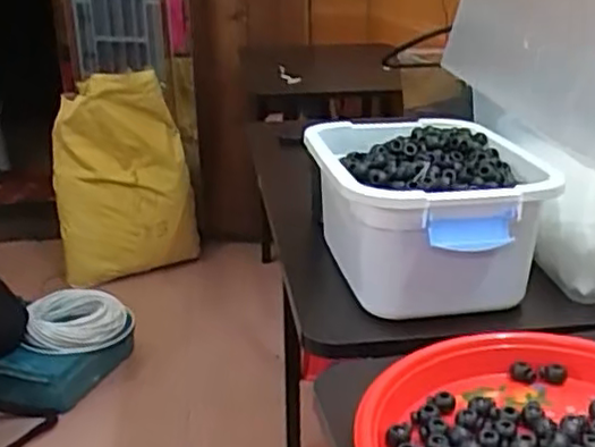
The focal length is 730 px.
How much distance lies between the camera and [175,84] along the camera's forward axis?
2.296 metres

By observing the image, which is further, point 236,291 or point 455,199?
point 236,291

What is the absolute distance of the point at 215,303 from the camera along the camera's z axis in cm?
225.2

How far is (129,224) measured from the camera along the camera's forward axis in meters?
2.255

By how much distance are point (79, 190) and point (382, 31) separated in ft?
3.371

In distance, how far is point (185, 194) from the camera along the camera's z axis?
2.378m

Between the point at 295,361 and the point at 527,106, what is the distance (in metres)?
0.848

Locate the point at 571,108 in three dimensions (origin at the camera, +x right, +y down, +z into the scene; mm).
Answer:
(274, -115, 717)

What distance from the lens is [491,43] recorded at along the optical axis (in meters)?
0.699

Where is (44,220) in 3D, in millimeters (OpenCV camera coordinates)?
(-845, -9, 2476)

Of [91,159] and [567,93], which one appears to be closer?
[567,93]

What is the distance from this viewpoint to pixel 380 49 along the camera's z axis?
6.577ft

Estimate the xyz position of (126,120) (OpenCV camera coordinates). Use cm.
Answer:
(-50.4, -30.2, 217.0)

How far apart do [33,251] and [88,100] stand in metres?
0.568

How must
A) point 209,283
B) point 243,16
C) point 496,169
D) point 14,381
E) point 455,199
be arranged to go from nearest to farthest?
point 455,199
point 496,169
point 14,381
point 243,16
point 209,283

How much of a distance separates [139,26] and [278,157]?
1.247 m

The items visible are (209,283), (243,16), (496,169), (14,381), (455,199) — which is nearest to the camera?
(455,199)

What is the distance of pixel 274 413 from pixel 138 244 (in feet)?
2.372

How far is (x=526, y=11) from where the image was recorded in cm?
62.5

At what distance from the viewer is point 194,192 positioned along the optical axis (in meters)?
2.452

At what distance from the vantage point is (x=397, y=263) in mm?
594

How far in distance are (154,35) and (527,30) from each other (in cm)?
179.1

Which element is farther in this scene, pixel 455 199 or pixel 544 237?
pixel 544 237
